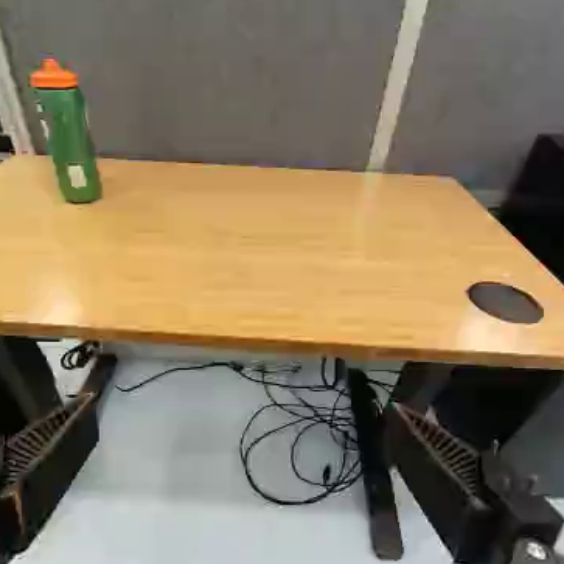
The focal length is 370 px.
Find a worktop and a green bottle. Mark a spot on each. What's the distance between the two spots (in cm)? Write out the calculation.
Worktop: at (243, 257), depth ≈ 57.8 cm
Green bottle: at (70, 145), depth ≈ 63.2 cm
Offset in the image plane ≈ 35.7 cm
Depth offset = 63.2 − 57.8 = 5.4 cm
Straight-line distance = √(offset in the image plane² + depth offset²) = √(35.7² + 5.4²) = 36.1 cm
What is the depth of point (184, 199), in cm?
73.1
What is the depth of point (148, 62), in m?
0.789
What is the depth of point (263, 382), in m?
1.246
